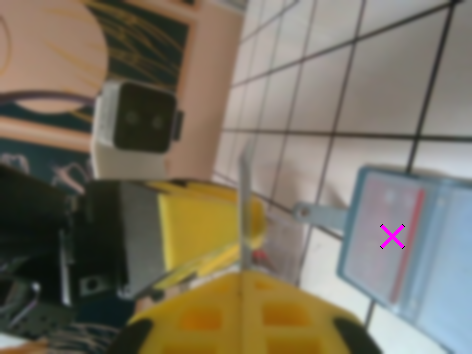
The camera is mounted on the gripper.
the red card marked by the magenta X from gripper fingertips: 0.172 meters
